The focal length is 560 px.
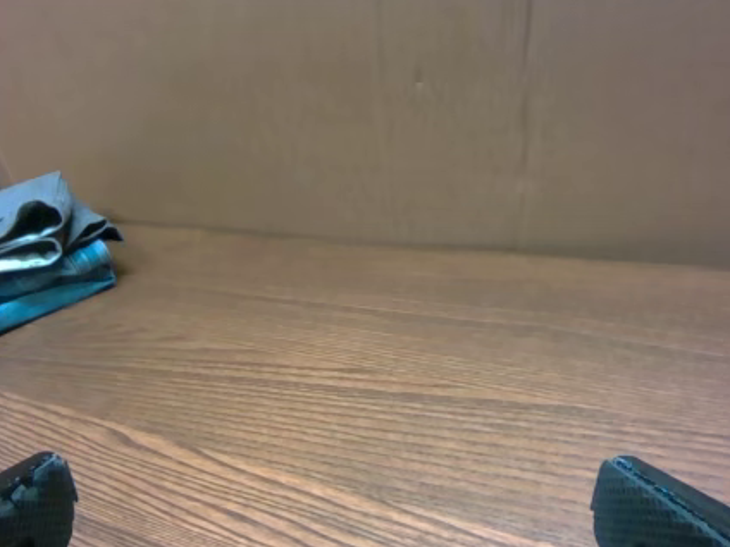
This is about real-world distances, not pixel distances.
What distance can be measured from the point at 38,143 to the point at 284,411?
68.0 cm

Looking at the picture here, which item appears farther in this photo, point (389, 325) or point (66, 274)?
point (66, 274)

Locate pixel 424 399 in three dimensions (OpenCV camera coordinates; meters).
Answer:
(0.043, 0.092, 0.408)

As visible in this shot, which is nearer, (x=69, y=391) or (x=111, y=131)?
(x=69, y=391)

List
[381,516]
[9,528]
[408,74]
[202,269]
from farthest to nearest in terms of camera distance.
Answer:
[202,269] > [408,74] > [381,516] > [9,528]

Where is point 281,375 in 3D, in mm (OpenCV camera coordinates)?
(-68, 83, 447)

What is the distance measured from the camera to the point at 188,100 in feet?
2.24

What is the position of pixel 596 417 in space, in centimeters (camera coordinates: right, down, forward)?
(15.4, 9.6, 37.9)

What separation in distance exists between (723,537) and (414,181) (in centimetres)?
57.9

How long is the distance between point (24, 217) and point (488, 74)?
1.599ft

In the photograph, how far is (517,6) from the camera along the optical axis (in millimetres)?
505

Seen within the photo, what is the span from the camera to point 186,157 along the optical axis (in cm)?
72.9

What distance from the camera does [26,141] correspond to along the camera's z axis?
835 mm

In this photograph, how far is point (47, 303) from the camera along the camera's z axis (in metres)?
0.57

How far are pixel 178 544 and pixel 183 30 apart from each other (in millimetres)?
555

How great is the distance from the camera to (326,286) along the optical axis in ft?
1.94

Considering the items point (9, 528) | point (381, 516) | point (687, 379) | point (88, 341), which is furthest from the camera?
point (88, 341)

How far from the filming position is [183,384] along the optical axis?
445 mm

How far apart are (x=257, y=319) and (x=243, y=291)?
0.07 m

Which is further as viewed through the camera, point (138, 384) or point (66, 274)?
point (66, 274)

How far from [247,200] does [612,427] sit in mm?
518

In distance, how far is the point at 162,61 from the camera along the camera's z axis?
66.5 cm

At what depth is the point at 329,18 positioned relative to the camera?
567 mm
